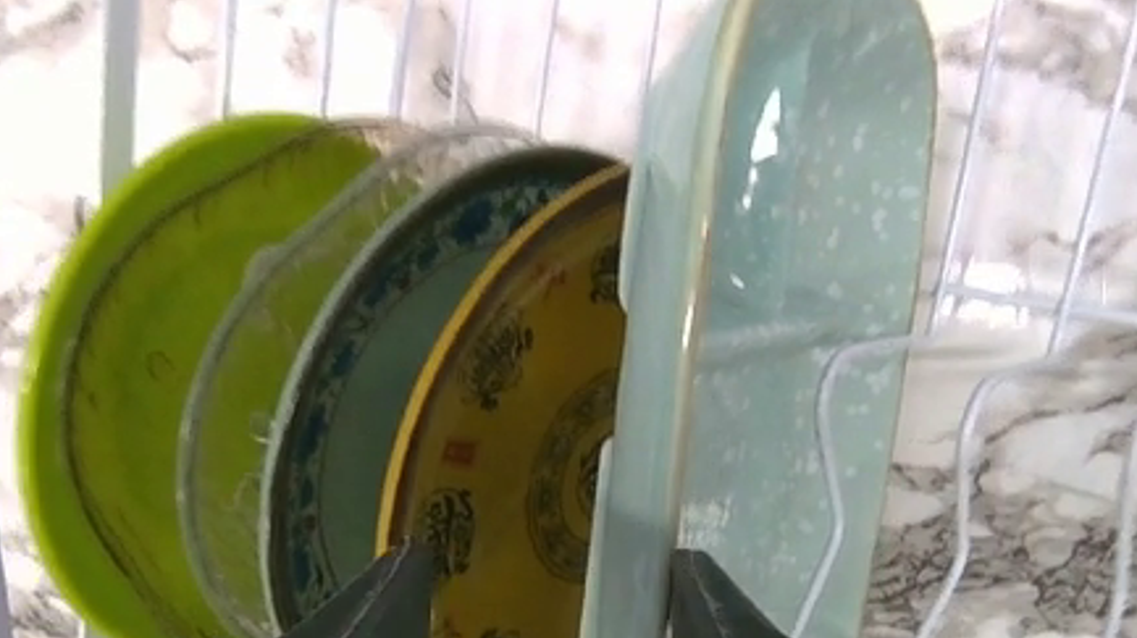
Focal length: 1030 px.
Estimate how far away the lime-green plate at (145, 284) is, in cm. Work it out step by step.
True size ≈ 13.2 cm
Edge pixels: (89, 618), (258, 112)
Apparent size = √((258 - 89)² + (618 - 112)²) = 533 px
Distance = focal length · true size / apparent size = 1030 · 13.2 / 533 = 25.5 cm
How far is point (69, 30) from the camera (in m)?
0.397
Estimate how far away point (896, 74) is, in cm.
21.9
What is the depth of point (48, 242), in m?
0.418
